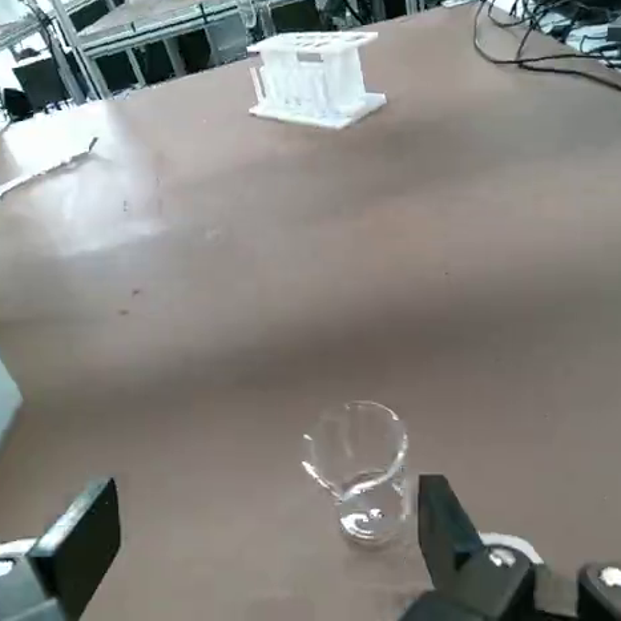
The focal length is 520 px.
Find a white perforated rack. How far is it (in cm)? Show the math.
Position in the image: (309, 79)
Endpoints: (317, 32), (317, 124)
Apparent span = 124 - 32 = 92 px
True span ≈ 13.9 cm
Distance from the camera = focal length * true span / apparent span = 520 * 13.9 / 92 = 78.6 cm
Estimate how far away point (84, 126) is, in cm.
103.6
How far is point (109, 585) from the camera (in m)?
0.28
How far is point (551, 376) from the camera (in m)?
0.32
